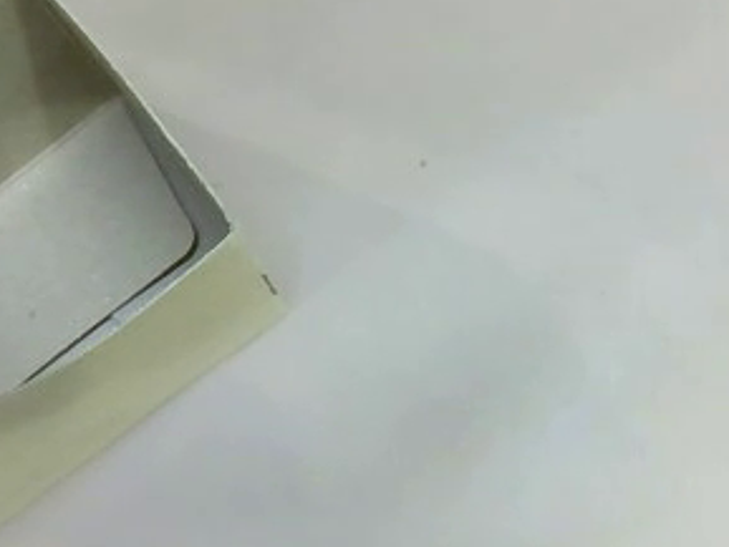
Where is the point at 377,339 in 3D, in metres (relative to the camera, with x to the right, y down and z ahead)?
(0.004, 0.018, 0.247)

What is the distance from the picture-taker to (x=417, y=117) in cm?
26.2

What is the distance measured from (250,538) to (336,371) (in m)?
0.051

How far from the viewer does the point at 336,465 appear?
0.786 ft

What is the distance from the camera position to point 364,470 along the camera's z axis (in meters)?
0.239

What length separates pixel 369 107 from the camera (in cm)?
26.3

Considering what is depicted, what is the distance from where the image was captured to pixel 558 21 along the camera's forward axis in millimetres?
267

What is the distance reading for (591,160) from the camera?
256mm

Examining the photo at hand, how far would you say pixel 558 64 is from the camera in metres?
0.263

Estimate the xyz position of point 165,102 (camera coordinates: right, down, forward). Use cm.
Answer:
(-5.9, -5.2, 26.8)

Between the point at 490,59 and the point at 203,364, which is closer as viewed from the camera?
the point at 203,364

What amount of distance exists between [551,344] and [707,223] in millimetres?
59

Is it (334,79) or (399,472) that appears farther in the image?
(334,79)

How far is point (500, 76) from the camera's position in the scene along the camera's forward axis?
0.863ft

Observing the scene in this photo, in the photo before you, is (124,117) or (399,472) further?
(124,117)

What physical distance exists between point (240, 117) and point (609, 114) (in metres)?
0.107

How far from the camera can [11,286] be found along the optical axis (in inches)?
10.10

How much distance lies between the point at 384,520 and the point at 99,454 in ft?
0.267

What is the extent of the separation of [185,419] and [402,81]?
0.378 feet

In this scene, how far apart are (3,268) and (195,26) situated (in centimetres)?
9.4

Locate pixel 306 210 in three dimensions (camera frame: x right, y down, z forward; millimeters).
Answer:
(-16, -18, 257)
